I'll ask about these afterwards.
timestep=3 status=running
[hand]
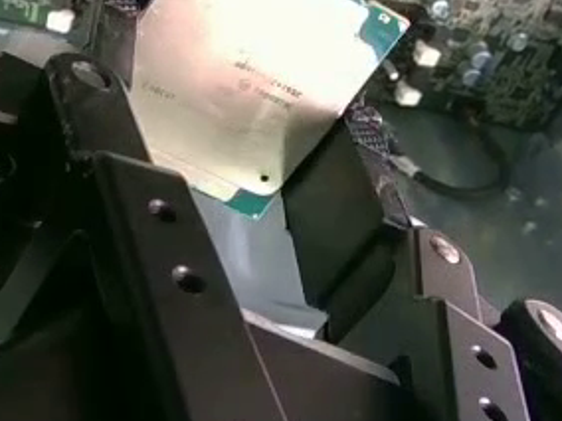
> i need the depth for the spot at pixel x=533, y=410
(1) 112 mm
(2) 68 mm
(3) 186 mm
(1)
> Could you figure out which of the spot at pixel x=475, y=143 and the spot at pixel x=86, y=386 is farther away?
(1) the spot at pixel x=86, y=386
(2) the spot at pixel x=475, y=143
(2)
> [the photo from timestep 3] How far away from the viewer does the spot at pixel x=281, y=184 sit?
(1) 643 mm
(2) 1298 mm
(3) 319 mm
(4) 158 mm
(4)
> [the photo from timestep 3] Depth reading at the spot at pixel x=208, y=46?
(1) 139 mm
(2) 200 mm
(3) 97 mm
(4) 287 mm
(1)
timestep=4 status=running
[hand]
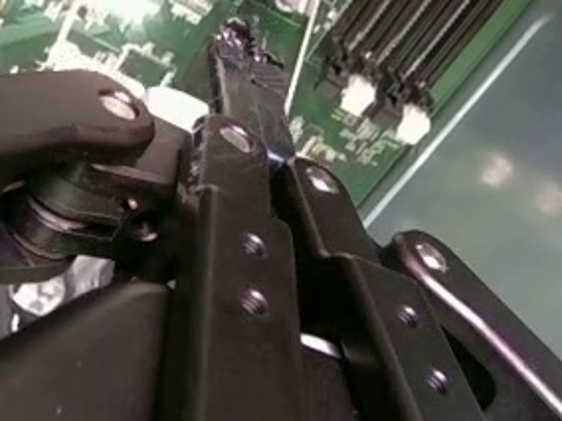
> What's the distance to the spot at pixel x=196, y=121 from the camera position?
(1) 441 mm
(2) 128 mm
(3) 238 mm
(2)
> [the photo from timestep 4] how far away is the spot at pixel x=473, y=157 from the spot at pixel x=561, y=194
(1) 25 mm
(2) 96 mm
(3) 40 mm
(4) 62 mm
(3)
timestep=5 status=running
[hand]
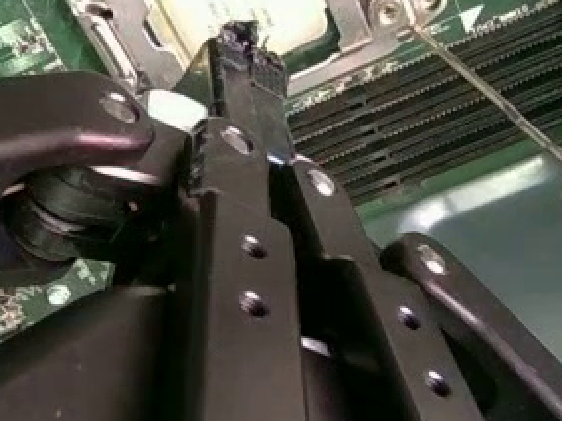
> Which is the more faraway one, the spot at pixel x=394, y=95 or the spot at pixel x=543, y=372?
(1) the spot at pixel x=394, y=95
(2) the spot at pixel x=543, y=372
(1)
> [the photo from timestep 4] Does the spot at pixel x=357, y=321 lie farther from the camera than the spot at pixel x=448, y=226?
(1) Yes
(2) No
(2)
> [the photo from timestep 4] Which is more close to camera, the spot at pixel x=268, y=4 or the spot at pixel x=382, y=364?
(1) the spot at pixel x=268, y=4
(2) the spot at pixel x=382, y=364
(2)
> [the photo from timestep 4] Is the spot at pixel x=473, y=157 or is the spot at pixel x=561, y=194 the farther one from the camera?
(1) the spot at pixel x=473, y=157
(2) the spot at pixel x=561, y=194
(1)
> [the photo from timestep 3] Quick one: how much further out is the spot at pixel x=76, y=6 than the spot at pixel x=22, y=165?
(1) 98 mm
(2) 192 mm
(2)
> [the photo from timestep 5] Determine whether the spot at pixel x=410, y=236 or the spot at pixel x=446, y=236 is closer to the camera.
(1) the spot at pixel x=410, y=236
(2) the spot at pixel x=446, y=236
(1)
